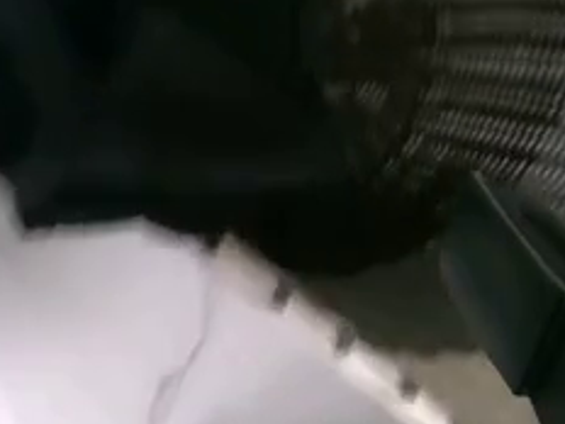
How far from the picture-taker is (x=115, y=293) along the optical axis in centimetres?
74.1

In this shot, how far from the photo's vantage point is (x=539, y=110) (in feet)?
2.384

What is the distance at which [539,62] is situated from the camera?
72.8 cm

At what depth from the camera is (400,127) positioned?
783 mm

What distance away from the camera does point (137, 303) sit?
2.471 feet

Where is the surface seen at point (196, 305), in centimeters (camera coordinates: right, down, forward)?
(-8.6, 9.3, 78.0)

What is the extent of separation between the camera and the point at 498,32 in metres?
0.746

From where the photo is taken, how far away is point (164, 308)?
2.516ft

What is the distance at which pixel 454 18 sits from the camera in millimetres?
750

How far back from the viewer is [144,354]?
77.0 centimetres

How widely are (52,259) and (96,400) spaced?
156mm

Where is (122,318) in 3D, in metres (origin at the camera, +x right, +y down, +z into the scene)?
(-0.154, 0.103, 0.751)

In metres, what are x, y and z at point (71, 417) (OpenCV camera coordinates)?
(-0.207, 0.205, 0.753)
